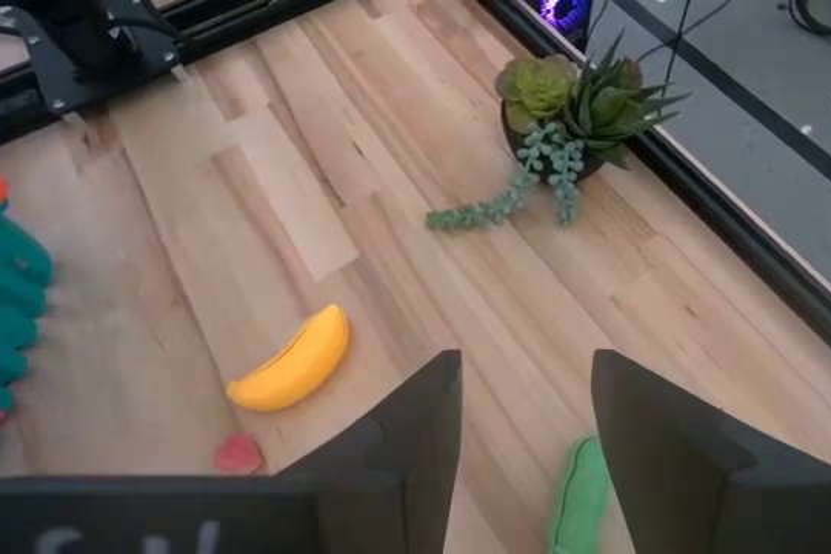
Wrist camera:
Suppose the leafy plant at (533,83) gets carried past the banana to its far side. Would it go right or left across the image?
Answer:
Left.
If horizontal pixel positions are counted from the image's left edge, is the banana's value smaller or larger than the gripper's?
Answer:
Smaller.
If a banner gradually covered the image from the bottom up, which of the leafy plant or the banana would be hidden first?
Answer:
The banana.
